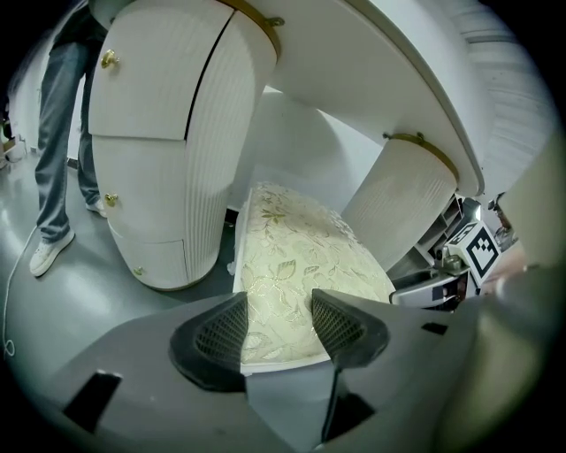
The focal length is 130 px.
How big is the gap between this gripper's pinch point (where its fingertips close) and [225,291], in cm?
47.7

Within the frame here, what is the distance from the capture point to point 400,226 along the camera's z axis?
0.284 m

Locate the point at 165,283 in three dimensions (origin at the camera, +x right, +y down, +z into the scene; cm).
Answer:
(-34.2, 17.0, 30.8)

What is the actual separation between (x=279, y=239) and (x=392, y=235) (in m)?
0.347

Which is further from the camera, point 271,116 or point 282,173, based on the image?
point 282,173

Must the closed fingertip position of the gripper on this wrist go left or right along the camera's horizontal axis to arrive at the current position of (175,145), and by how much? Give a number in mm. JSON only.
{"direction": "left", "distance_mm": 158}

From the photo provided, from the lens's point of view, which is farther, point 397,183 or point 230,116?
point 397,183

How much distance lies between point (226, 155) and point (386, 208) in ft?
1.369

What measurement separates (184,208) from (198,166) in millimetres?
90

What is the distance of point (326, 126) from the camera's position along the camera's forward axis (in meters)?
0.502

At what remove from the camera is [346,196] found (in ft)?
2.342

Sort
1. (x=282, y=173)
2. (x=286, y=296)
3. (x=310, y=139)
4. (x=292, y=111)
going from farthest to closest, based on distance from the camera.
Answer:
(x=282, y=173) → (x=310, y=139) → (x=292, y=111) → (x=286, y=296)

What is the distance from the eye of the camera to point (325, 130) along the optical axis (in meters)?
0.512

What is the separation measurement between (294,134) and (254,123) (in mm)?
186

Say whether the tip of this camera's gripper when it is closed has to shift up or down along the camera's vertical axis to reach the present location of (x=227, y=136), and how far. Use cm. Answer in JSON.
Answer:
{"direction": "up", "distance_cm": 23.3}

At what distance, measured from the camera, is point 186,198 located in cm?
22.6

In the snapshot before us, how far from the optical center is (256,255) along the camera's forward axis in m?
0.117

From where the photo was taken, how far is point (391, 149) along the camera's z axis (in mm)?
314

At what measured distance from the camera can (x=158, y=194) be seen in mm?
170

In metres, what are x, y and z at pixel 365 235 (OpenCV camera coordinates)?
(0.254, 0.027, 0.360)

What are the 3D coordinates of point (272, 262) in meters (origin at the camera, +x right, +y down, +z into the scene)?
(-0.007, 0.032, 0.115)

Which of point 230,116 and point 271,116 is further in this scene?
point 271,116

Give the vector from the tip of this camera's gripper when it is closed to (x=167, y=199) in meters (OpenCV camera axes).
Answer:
(-0.204, -0.101, 0.080)

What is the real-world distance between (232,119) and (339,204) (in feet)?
2.290

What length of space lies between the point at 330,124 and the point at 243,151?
16.34 inches

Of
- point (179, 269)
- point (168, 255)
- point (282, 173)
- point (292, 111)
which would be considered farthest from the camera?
point (282, 173)

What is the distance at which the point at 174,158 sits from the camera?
0.157m
